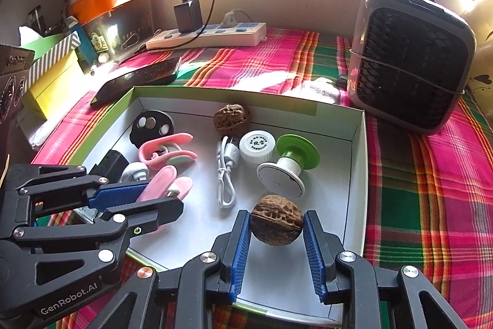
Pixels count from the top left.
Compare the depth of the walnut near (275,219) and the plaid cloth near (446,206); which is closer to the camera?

walnut

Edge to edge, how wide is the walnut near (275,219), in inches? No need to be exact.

1

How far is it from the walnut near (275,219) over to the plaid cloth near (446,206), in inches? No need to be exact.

6

